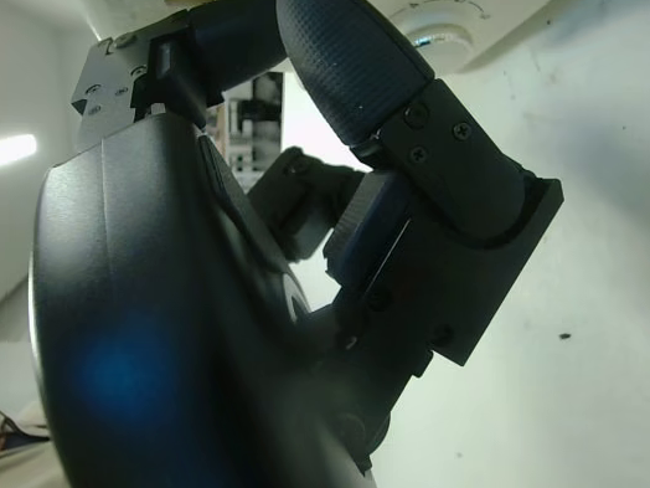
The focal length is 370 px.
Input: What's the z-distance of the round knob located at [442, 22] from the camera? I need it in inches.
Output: The camera is 5.1 in from the round knob located at [442, 22].
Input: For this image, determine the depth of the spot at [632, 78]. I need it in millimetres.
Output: Around 120 mm.
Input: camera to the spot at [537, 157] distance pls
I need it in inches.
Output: Depth: 6.1 in.
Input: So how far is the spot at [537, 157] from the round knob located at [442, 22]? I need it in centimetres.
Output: They're about 7.0 cm apart.
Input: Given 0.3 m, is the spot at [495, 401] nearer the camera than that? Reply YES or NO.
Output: YES
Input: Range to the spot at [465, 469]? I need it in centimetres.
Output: About 21.3 cm.
